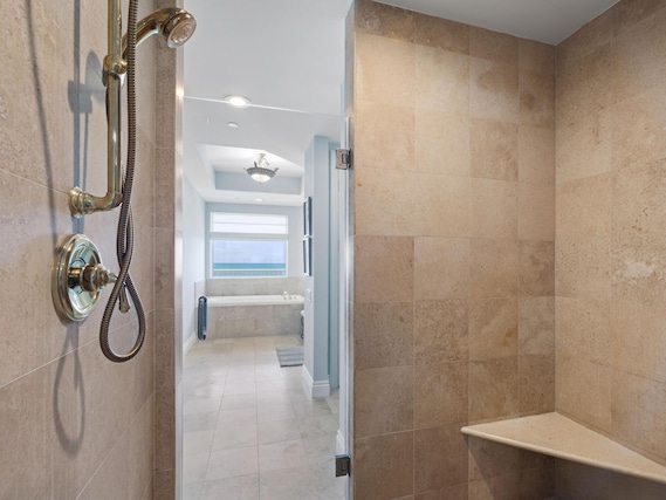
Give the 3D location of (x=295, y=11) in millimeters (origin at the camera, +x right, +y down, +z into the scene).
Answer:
(-176, -1143, 1497)

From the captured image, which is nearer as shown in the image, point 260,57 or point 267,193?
point 260,57

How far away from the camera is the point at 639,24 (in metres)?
1.28

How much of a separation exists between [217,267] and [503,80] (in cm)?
593

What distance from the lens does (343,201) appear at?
1.62m

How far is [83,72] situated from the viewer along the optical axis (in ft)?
2.49

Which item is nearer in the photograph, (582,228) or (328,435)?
(582,228)

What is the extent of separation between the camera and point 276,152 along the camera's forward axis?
372 cm

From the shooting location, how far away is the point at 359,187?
1406mm

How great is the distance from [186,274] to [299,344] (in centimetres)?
203

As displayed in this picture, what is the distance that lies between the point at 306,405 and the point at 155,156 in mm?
2562

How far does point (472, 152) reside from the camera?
155 cm

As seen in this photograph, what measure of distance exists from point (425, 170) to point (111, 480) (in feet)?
5.23

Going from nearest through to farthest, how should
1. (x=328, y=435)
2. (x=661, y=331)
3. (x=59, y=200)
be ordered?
(x=59, y=200) < (x=661, y=331) < (x=328, y=435)

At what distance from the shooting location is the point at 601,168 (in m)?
1.44

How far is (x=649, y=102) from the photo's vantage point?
4.12 feet

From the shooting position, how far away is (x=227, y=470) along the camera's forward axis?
212 centimetres

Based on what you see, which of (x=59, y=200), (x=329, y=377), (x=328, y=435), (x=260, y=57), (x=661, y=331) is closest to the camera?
(x=59, y=200)

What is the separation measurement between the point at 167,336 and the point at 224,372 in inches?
113

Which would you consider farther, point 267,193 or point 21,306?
point 267,193

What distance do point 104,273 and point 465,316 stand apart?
145 centimetres

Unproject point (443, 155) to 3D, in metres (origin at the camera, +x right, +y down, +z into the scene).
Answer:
(0.54, -0.47, 1.51)

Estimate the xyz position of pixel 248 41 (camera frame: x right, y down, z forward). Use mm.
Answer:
(-459, -1145, 1730)
